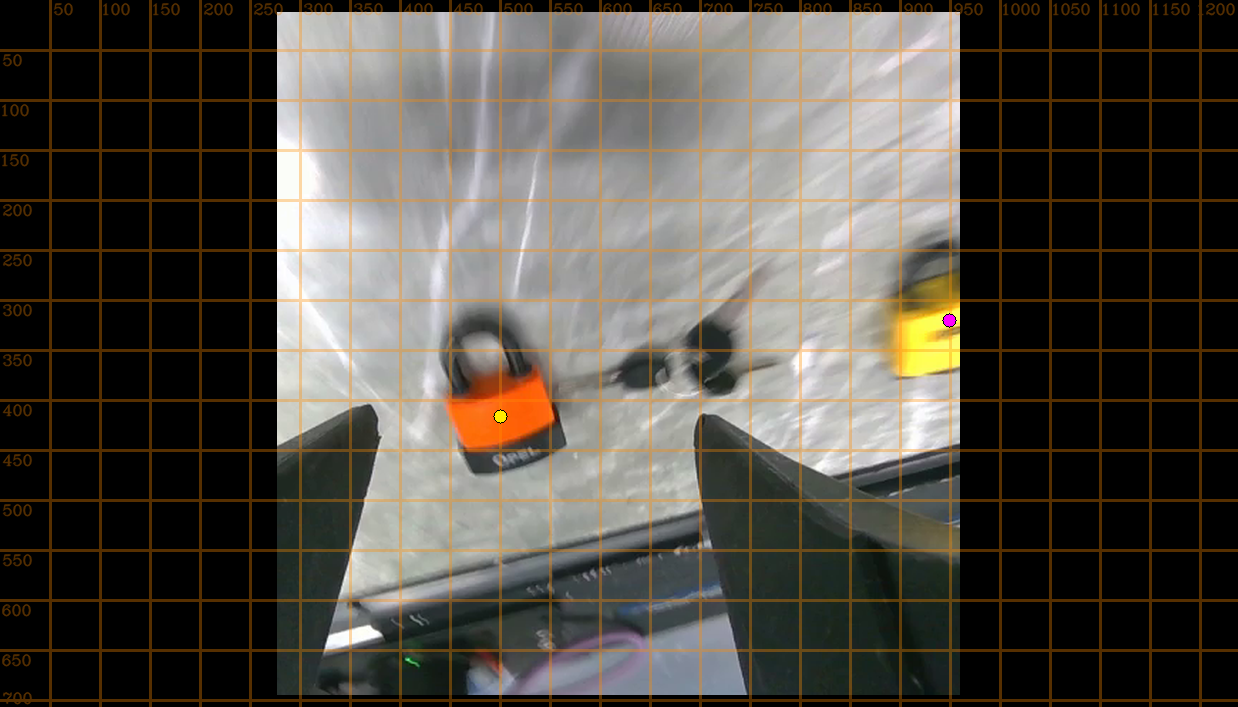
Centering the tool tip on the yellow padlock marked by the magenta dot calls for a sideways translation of 183 millimeters to the right.
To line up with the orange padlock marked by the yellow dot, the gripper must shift left.
